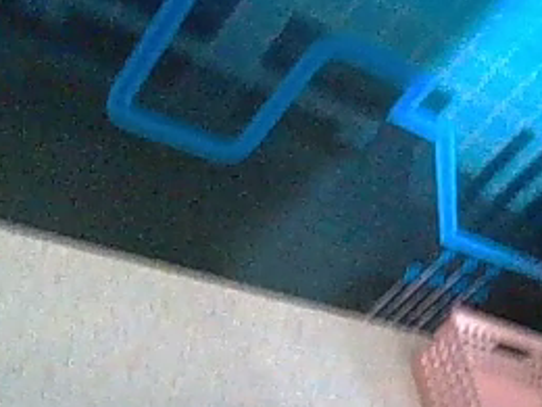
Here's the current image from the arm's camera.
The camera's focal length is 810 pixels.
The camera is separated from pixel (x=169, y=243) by 0.76 metres.
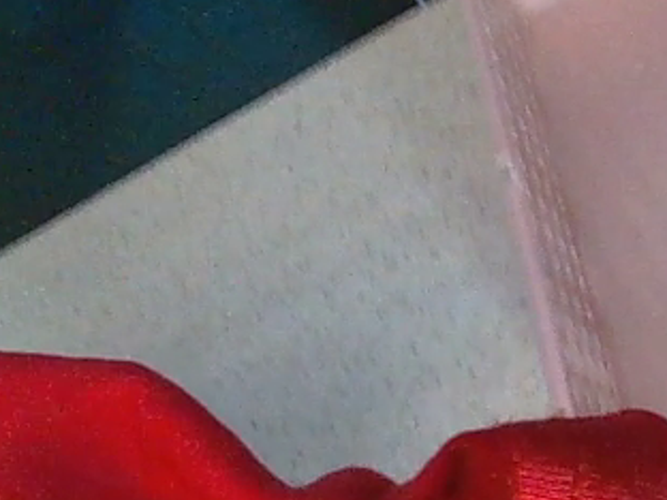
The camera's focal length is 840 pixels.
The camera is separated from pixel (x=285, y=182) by 0.53 metres.
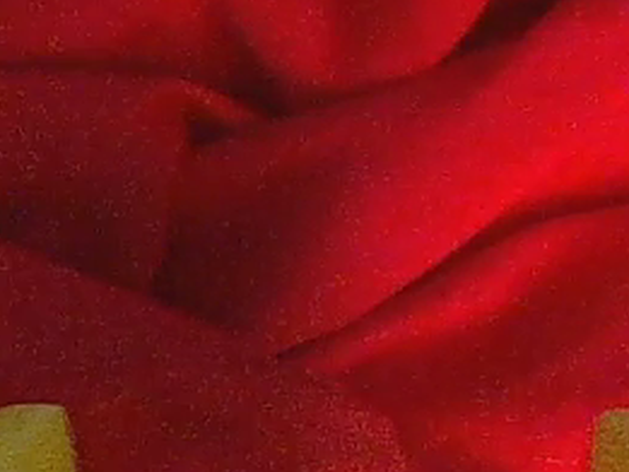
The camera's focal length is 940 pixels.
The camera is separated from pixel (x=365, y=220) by 0.12 metres.
